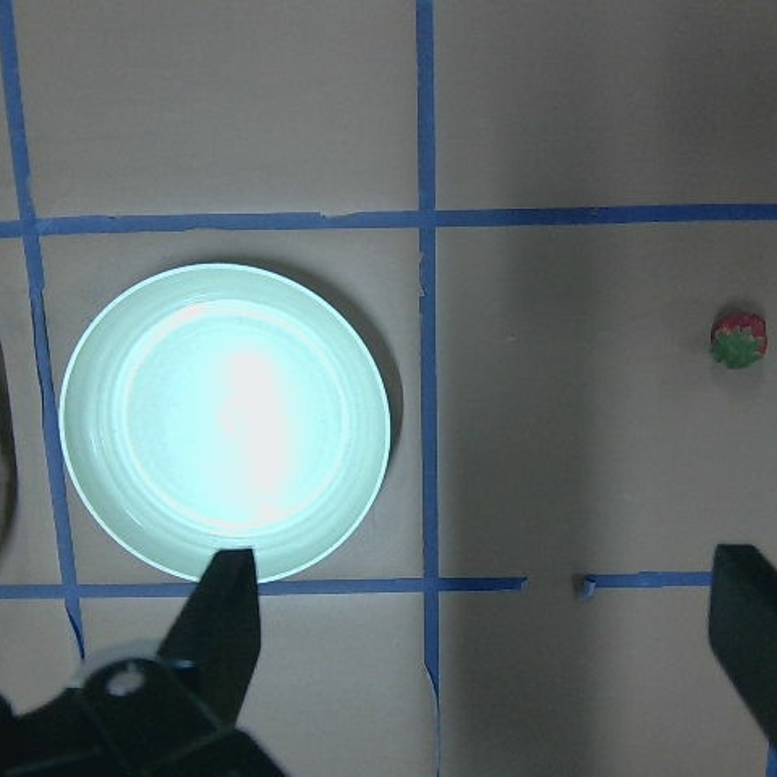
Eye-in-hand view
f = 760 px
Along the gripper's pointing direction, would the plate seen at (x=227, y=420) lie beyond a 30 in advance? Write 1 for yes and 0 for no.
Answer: 0
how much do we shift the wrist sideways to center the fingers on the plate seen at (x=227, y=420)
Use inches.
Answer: 5.6 in left.
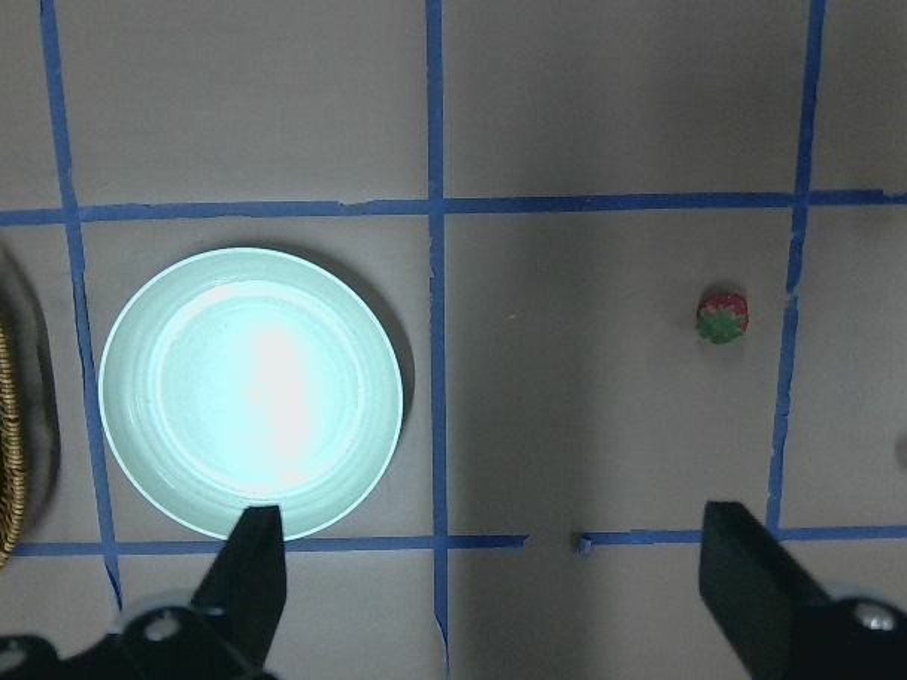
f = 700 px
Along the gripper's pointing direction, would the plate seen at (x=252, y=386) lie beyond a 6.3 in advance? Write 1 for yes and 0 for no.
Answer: 1
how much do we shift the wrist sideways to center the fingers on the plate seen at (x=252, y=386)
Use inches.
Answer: 5.7 in left.
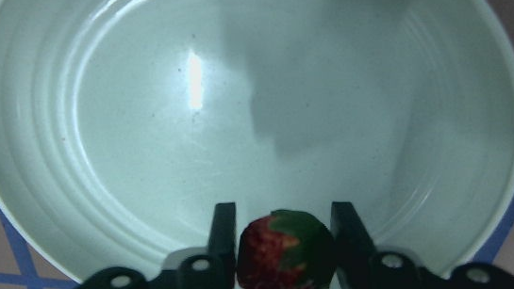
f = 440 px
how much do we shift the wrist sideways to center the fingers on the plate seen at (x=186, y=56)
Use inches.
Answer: 1.4 in left.
